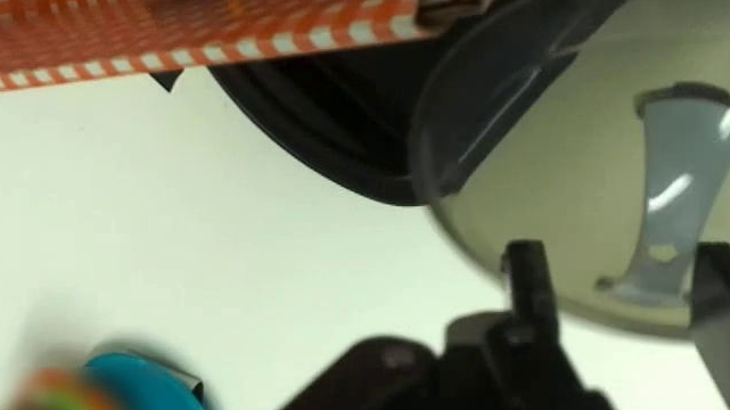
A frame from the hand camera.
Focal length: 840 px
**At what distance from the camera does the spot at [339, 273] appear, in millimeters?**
About 395 millimeters.

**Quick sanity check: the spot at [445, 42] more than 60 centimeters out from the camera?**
No.

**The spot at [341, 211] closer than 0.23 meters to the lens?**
No.

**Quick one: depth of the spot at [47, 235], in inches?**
About 18.6 inches.

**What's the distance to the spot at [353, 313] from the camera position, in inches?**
About 15.7 inches.

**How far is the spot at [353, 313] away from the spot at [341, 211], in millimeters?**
About 52 millimeters.

